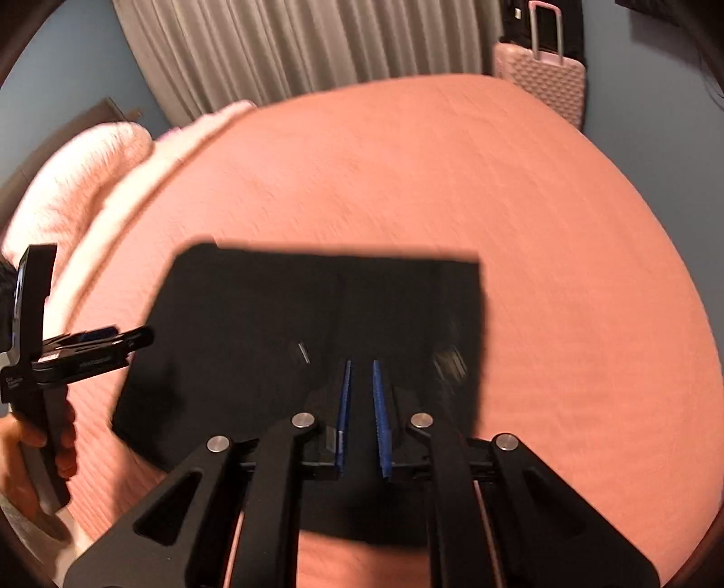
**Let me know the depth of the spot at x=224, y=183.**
approx. 45.0cm

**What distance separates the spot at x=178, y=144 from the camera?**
approx. 83.5cm

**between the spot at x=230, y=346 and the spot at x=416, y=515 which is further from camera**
the spot at x=230, y=346

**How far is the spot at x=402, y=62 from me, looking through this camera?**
approx. 107.4cm

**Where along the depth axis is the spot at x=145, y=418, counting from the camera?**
approx. 17.4cm

